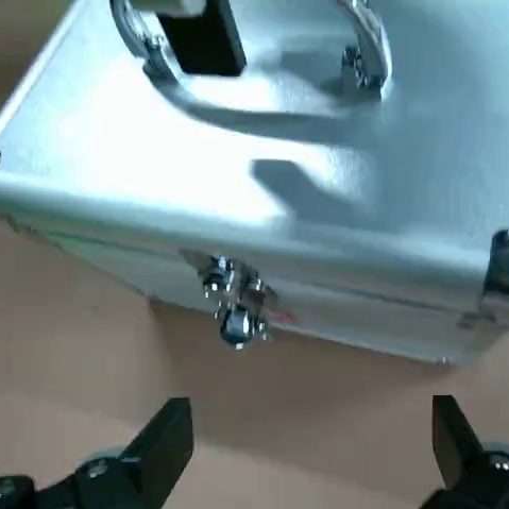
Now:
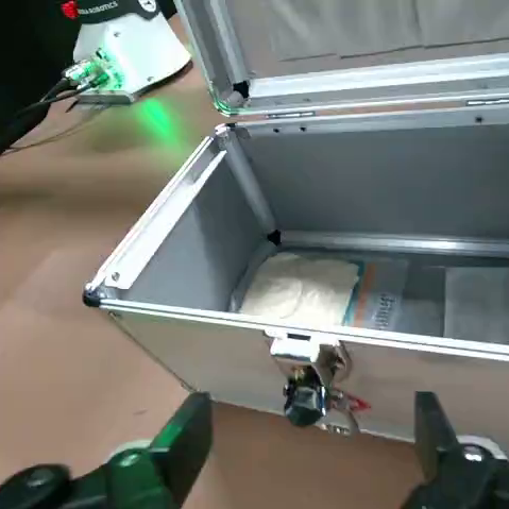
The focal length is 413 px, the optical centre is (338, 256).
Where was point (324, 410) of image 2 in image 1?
[253, 330]
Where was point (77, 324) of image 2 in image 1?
hidden
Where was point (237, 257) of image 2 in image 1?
hidden
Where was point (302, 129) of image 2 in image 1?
hidden
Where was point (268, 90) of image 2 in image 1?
out of view
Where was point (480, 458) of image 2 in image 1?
on the gripper
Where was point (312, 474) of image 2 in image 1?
[252, 361]
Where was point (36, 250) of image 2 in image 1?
out of view
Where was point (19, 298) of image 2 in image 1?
out of view
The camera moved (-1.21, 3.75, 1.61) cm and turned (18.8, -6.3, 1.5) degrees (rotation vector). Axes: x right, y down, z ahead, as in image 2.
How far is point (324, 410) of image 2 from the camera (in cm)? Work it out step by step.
Match in image 1: (253, 330)
Lens distortion: small
With the camera's turn undone = (253, 330) rotated by (-18.8, 6.3, -1.5) degrees = (296, 484)
Shift in y = 484 − 410 = 74 px
Pixels from centre = 484 − 256 = 228 px
Depth = (focal length × move down − pixels from centre × move ahead) ÷ shift = (413 × 3.75 − 228 × 1.61) ÷ 74 = (1548.75 − 367.08) ÷ 74 = 1181.67 ÷ 74 = 16.0 cm
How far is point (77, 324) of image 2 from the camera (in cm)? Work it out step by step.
Match in image 1: hidden, so can't triangulate
Depth by eye ≈ 36.8 cm
